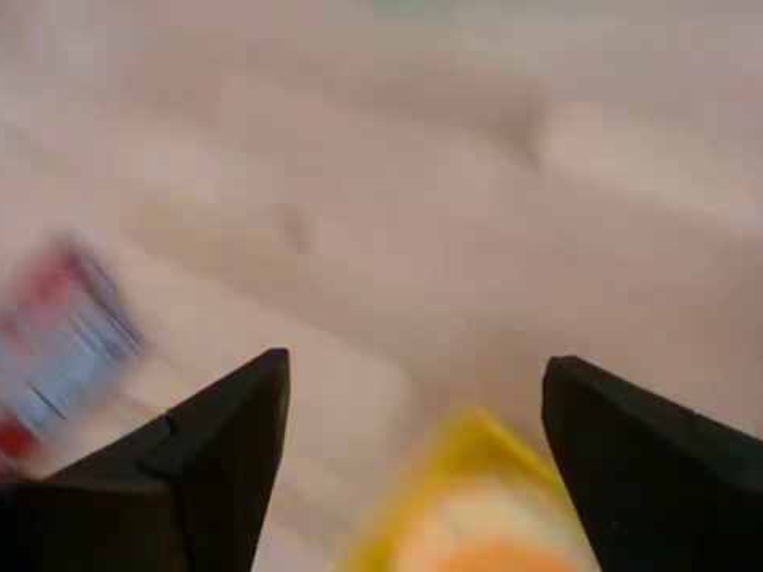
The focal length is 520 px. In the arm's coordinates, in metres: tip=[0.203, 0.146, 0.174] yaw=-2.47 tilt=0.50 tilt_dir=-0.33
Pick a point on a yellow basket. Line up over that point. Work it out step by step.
Yellow basket: at (474, 450)
Spot straight below the gripper: (484, 332)
Error right in the image ≈ -0.005 m
Error up in the image ≈ -0.066 m
Image right, in the arm's axes = (cos(yaw), sin(yaw)) = (cos(-2.47), sin(-2.47)) = (-0.783, -0.622)
Image up, in the arm's axes = (-sin(yaw), cos(yaw)) = (0.622, -0.783)
Move = error right × image right + error up × image up = -0.005 × (-0.783, -0.622) + (-0.066) × (0.622, -0.783) = (-0.037, 0.055) m
Target = tip + move = (0.203, 0.146) + (-0.037, 0.055) = (0.166, 0.201) m
Length of the move = √((-0.037)² + 0.055²) = 0.066 m
Already lined up (within 0.02 m)? 0.066 ≥ 0.02, so no
